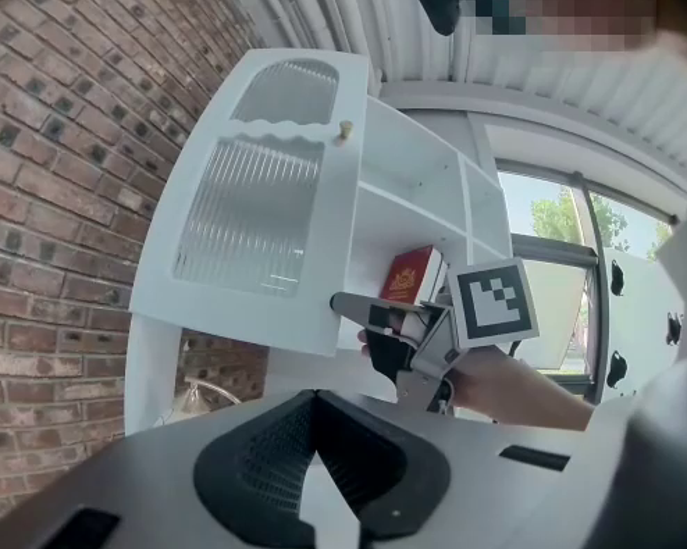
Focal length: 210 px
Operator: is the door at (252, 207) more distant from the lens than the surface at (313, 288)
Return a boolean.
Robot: true
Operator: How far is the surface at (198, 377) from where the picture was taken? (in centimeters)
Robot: 57.6
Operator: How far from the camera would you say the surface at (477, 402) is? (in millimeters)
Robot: 158
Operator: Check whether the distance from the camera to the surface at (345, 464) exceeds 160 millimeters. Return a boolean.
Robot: false
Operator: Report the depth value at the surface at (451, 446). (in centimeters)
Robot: 5.3
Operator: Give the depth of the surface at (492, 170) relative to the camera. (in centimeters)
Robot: 101.3
